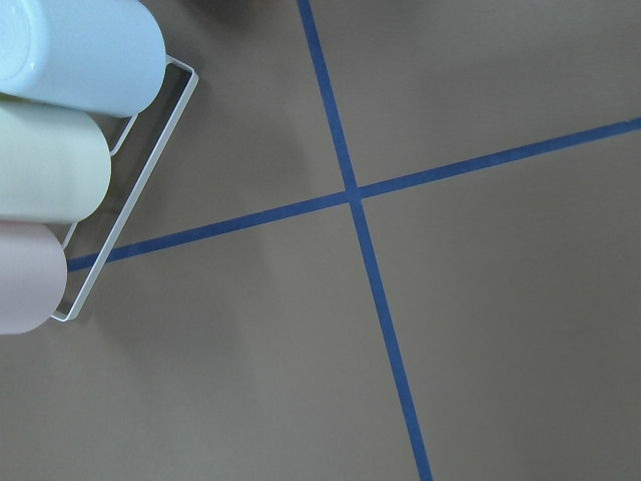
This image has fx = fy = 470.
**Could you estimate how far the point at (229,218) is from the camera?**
38.2 centimeters.

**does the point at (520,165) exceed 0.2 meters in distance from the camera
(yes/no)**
Yes.

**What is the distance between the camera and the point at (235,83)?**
38.4 centimeters.

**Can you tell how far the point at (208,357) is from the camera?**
38.0 centimeters.

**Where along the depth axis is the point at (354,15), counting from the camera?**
38.4 centimeters.

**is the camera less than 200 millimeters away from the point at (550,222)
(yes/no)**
No.

